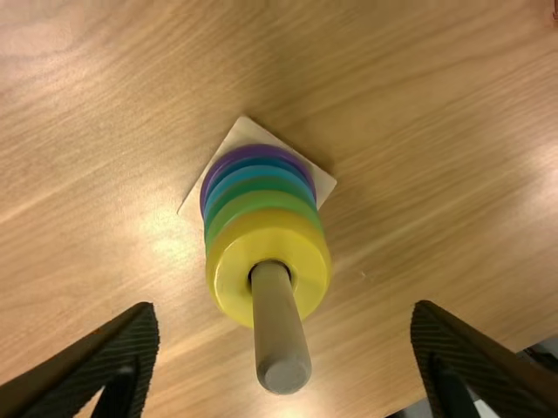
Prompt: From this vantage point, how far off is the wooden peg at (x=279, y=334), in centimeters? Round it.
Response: Approx. 9 cm

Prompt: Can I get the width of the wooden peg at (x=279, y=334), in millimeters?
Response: Approx. 14 mm

